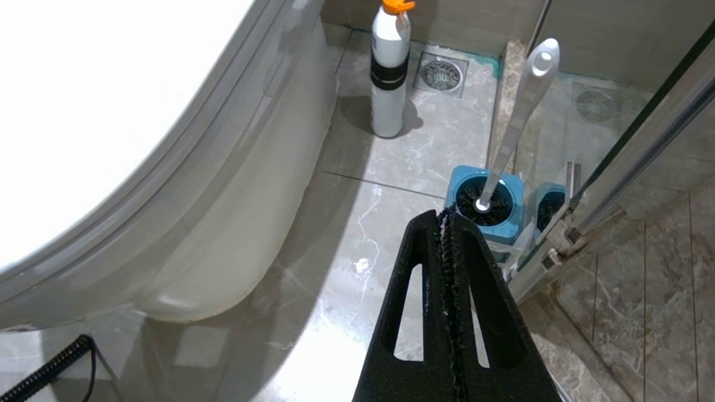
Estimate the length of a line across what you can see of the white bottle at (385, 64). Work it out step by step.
Real span ≈ 5.4 cm
Edge pixels: (371, 63), (406, 66)
Apparent span = √((406 - 371)² + (66 - 63)²) = 35 px
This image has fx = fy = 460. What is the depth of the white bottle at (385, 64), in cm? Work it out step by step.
Depth = focal length × real span / apparent span = 460 × 5.4 / 35 = 71.0 cm
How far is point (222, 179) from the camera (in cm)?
43.4
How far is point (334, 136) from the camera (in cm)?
83.8
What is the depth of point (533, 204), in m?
0.56
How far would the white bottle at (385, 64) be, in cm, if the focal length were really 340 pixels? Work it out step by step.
Depth = focal length × real span / apparent span = 340 × 5.4 / 35 = 52.5 cm
